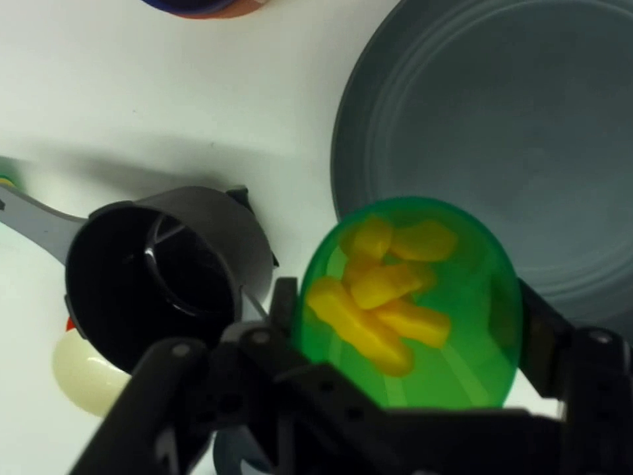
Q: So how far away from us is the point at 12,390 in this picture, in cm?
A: 42.5cm
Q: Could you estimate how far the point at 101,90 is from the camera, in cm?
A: 33.1cm
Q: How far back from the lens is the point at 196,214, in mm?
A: 280mm
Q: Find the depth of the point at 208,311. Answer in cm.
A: 36.3cm
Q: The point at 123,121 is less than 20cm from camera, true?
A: No
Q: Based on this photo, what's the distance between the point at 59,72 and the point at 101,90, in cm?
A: 3.2cm
